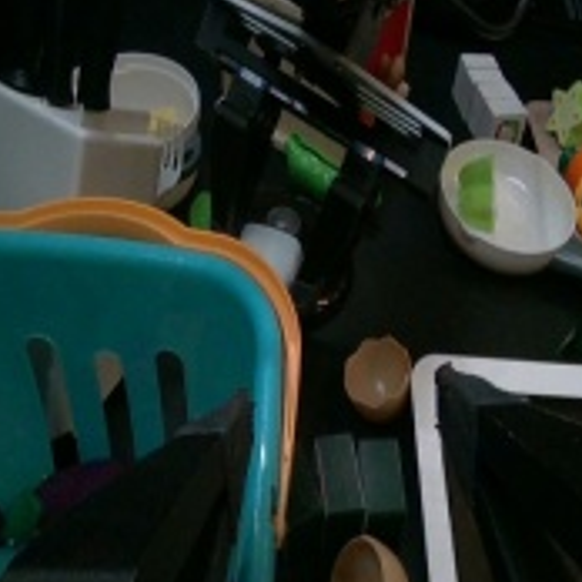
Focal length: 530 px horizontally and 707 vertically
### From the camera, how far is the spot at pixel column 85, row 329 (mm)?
About 259 millimetres.

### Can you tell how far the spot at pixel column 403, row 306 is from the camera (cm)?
About 42.8 centimetres.

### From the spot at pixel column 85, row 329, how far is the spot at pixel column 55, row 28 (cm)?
About 12.5 centimetres.

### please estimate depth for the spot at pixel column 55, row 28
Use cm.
About 29.2 centimetres.

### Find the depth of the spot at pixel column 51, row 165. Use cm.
About 29.6 centimetres.

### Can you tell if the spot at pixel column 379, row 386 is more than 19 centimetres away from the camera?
Yes.

